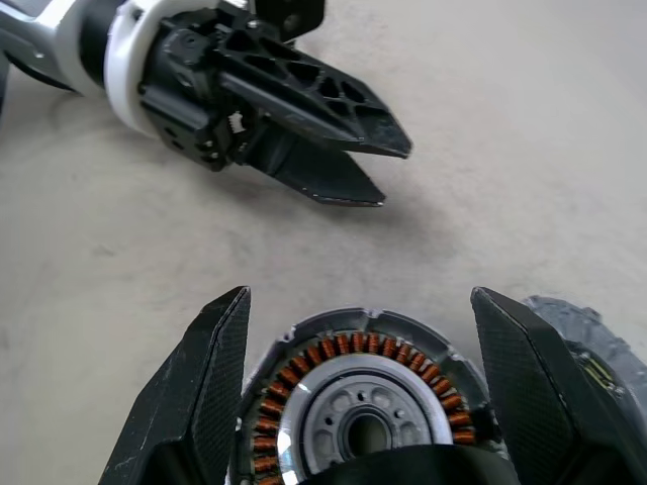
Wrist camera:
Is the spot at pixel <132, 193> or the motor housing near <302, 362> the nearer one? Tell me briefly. Closer: the motor housing near <302, 362>
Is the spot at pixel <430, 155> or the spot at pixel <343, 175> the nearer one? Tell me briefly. Closer: the spot at pixel <343, 175>
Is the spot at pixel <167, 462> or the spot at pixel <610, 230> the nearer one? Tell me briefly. Closer: the spot at pixel <167, 462>
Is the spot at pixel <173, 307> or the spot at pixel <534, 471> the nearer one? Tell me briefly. Closer: the spot at pixel <534, 471>
